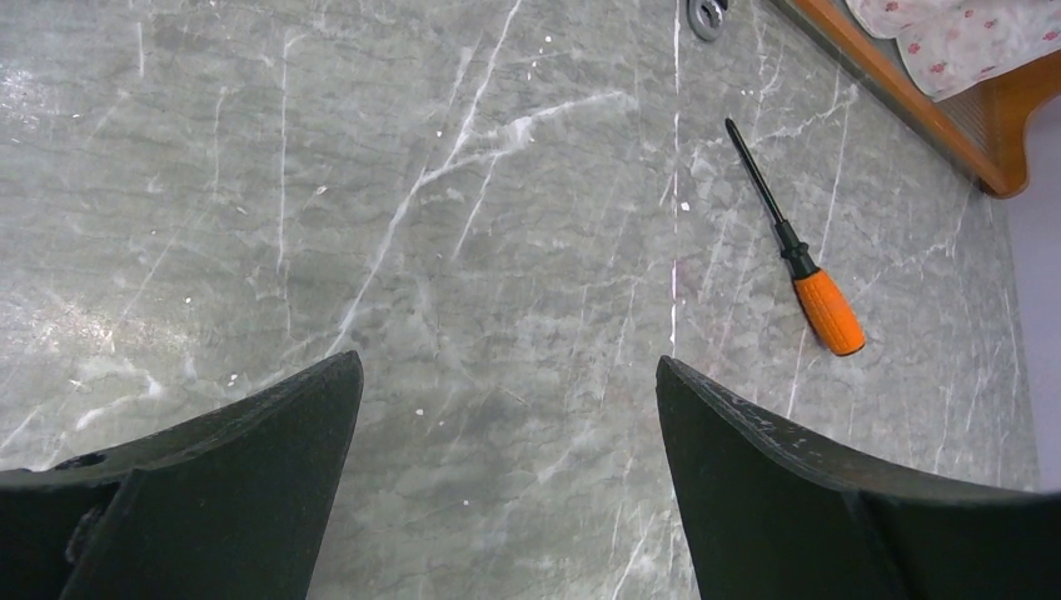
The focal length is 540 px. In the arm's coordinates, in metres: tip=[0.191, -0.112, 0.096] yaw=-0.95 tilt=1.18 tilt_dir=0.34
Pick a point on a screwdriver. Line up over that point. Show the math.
Screwdriver: pixel (827, 309)
Where the gripper would land: (391, 381)
Error right in the picture ≈ 0.299 m
Error up in the picture ≈ 0.062 m
Picture right, in the arm's axes = (cos(yaw), sin(yaw)) = (cos(-0.95), sin(-0.95)) = (0.582, -0.813)
Picture up, in the arm's axes = (-sin(yaw), cos(yaw)) = (0.813, 0.582)
Move = error right × picture right + error up × picture up = 0.299 × (0.582, -0.813) + 0.062 × (0.813, 0.582) = (0.224, -0.207) m
New position = tip + move = (0.191, -0.112) + (0.224, -0.207) = (0.415, -0.319) m
Length of the move = √(0.224² + (-0.207)²) = 0.305 m
Lined up before the move (within 0.02 m)? 0.305 ≥ 0.02, so no
